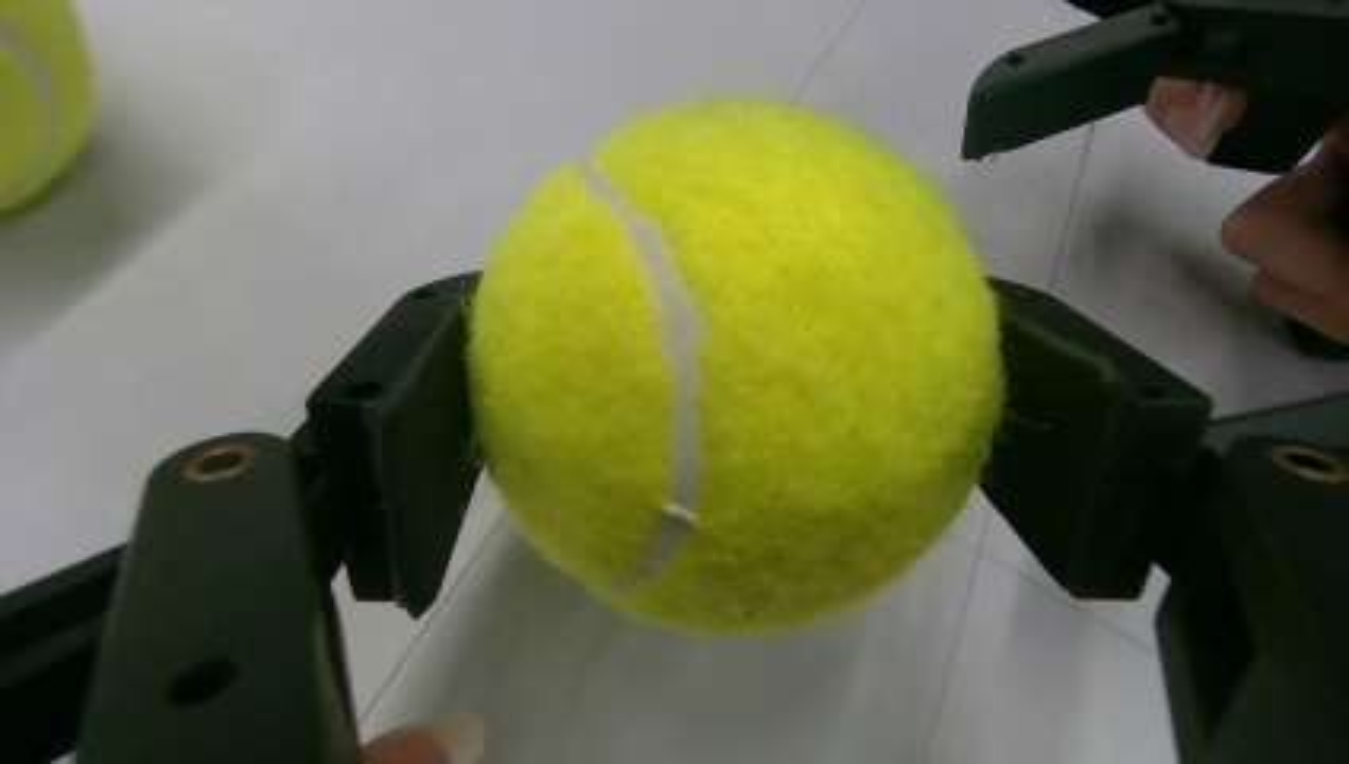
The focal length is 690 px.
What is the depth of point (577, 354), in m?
0.077
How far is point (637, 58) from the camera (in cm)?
21.0
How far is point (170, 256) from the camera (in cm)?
14.4
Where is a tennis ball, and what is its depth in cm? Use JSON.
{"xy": [736, 364], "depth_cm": 7.3}
